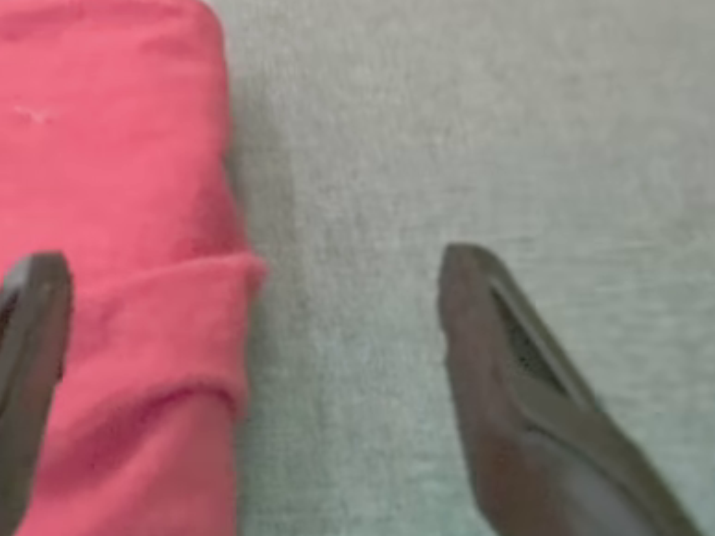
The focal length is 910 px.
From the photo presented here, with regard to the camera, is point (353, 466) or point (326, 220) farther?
point (326, 220)

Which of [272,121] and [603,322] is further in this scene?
[272,121]

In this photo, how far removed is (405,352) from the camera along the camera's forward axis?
161mm

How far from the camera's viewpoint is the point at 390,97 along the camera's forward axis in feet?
0.676

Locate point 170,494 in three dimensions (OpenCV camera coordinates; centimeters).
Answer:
(-2.5, 3.0, 12.2)

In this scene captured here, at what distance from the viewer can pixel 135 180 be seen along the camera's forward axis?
0.148m

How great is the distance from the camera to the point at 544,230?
0.179 m

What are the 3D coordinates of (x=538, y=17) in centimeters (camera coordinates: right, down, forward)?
(4.4, -6.2, 22.7)

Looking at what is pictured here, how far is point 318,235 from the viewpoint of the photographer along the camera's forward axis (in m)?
0.178

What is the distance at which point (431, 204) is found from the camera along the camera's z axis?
0.600 feet

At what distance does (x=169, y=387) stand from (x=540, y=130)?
10.7 centimetres

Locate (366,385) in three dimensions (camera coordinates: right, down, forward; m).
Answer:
(0.001, 0.020, 0.156)

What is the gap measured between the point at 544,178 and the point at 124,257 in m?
0.090

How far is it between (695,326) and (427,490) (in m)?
0.057

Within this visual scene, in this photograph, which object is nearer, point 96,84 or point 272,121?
point 96,84

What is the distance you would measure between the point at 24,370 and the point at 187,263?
0.173ft

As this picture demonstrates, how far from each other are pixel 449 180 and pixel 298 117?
38 millimetres

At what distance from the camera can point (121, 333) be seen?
130mm

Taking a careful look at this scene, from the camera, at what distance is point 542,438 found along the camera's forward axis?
84 mm

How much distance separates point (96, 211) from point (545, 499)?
0.295 ft

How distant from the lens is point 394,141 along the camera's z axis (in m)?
0.195
